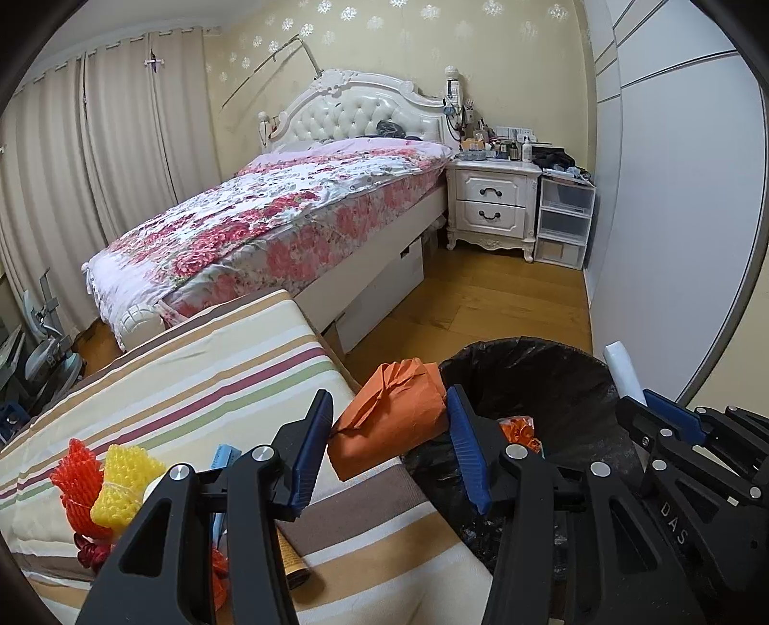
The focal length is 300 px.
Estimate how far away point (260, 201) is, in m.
0.810
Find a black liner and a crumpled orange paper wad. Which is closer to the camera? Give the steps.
Black liner: pixel (553, 385), depth ≈ 33.1 cm
Crumpled orange paper wad: pixel (390, 423), depth ≈ 10.6 cm
Depths: 10.6 < 33.1
Closer: crumpled orange paper wad
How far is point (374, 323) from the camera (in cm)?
126.2
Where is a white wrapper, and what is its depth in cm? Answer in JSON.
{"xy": [623, 370], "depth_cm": 13.1}
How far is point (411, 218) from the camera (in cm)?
128.8
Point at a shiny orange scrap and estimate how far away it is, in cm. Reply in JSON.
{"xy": [519, 428], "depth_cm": 32.5}
